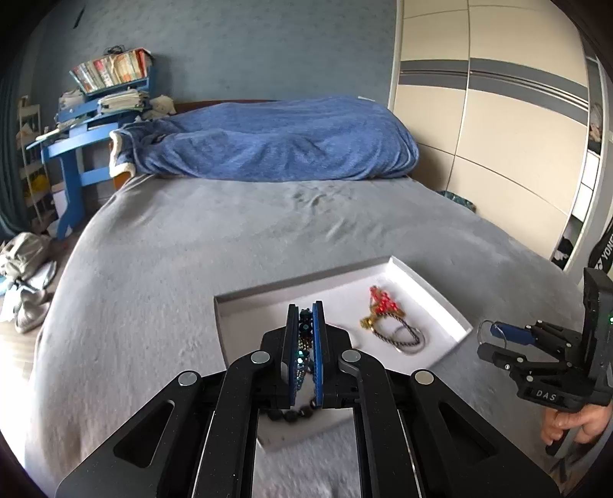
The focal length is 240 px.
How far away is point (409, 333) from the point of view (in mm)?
287

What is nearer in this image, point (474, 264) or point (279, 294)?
point (279, 294)

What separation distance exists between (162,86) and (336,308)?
1.76 m

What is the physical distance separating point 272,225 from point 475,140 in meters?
1.45

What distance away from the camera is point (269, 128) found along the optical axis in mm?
970

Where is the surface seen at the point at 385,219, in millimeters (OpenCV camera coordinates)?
(222, -94, 630)

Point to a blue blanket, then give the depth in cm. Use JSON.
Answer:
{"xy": [267, 141], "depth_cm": 87.3}

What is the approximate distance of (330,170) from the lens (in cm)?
94.3

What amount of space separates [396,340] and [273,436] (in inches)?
7.54

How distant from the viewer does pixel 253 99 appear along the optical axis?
1.39 meters

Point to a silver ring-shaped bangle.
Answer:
(413, 343)

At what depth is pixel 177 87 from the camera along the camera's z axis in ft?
3.69

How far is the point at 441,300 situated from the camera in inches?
11.94

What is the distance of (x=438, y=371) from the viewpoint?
0.23 meters

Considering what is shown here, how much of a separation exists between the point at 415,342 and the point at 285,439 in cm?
20.3

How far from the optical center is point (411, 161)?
0.98m

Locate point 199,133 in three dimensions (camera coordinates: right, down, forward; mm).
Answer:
(-449, -501, 829)

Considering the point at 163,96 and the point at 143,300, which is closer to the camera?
the point at 143,300

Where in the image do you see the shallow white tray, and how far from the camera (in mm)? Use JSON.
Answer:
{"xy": [432, 295], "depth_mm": 318}

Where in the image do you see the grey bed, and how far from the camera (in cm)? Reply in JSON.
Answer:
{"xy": [172, 268], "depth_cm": 36.1}

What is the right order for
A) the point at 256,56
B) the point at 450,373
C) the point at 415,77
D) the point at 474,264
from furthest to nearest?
the point at 415,77 → the point at 256,56 → the point at 474,264 → the point at 450,373
